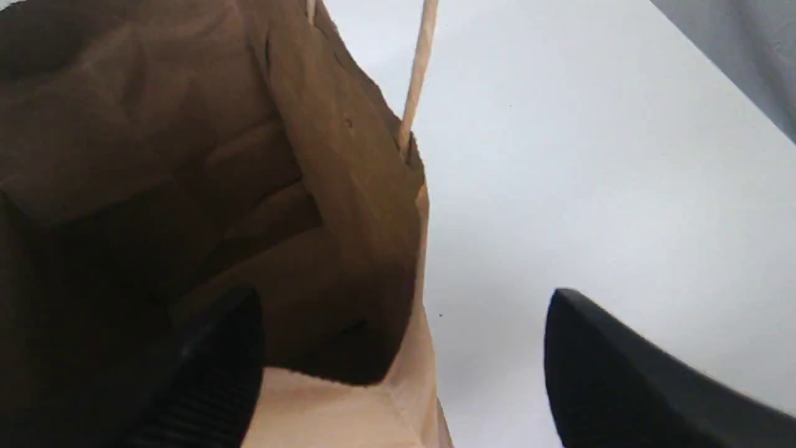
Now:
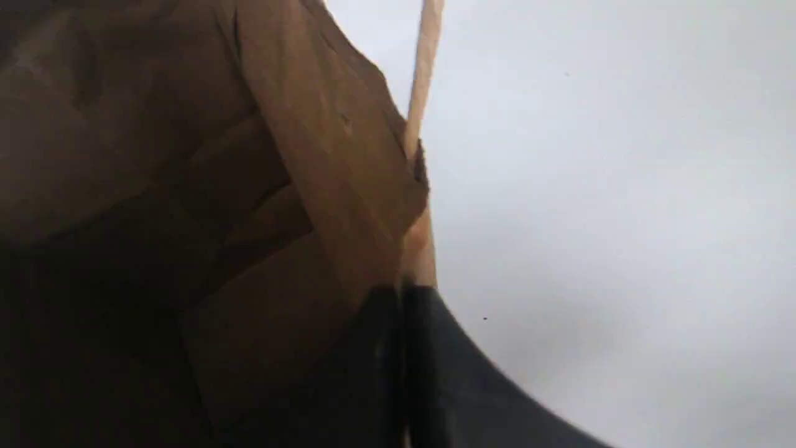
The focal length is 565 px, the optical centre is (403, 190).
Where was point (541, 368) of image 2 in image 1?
[489, 358]
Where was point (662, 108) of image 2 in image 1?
[592, 136]
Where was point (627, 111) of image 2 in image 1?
[563, 137]
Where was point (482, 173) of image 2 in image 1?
[439, 189]
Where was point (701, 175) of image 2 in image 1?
[624, 193]
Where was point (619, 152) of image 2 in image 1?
[556, 173]
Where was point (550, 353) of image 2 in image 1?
[497, 345]
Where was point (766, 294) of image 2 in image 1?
[676, 293]
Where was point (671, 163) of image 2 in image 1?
[600, 183]
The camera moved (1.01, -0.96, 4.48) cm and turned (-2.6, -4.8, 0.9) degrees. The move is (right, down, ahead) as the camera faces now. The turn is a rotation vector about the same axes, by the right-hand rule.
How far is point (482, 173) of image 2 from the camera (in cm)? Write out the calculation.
Same point in image 1: (439, 189)
Lens distortion: small
Without the rotation = (439, 189) rotated by (2.6, 4.8, -0.9) degrees = (487, 162)
Shift in y = 162 − 173 = -11 px
Pixels from centre = 162 − 190 = -28 px
Depth = (focal length × move down − pixels from centre × move ahead) ÷ shift = (565 × (-0.96) − (-28) × 4.48) ÷ (-11) = (-542.4 − (-125.44)) ÷ (-11) = -416.96 ÷ (-11) = 37.9 cm
